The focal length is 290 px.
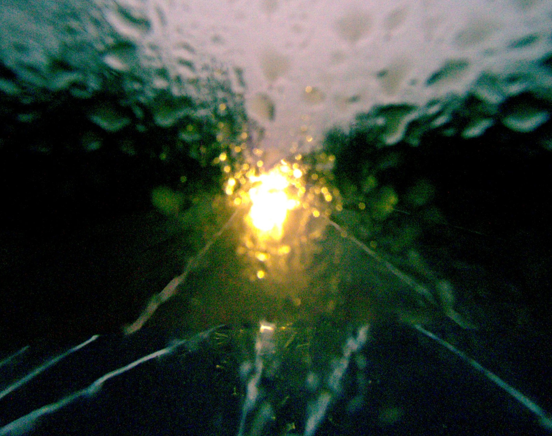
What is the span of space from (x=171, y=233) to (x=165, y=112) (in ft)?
75.5

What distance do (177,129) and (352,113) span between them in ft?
73.9

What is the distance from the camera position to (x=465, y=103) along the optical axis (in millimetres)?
25881

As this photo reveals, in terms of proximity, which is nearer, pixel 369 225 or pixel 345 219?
pixel 369 225

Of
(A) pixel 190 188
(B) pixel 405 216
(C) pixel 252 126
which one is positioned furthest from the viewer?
(C) pixel 252 126

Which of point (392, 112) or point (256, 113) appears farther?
point (256, 113)

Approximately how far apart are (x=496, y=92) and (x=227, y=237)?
25.0 m

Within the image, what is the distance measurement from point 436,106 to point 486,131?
7.87 metres

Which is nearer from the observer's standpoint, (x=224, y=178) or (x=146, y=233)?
(x=146, y=233)

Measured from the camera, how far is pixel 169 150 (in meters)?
27.1

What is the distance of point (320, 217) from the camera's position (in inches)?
447

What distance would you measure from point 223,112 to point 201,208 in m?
30.9

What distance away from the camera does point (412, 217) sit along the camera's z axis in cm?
1114

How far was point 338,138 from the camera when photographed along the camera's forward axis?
2355 inches

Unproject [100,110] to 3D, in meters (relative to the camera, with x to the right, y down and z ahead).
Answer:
(-12.09, -7.30, 18.90)

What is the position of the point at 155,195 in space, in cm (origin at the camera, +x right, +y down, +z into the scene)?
(-1033, -190, 2454)

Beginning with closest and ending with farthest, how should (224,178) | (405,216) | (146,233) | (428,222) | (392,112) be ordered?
1. (146,233)
2. (428,222)
3. (405,216)
4. (392,112)
5. (224,178)

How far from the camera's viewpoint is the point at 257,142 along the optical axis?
4418 cm

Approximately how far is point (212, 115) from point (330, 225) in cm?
4195

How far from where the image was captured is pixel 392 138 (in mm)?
32256

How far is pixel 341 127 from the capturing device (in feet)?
195

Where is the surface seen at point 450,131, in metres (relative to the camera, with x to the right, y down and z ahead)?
(14.15, -7.04, 23.15)

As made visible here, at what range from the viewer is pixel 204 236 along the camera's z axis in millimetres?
8665
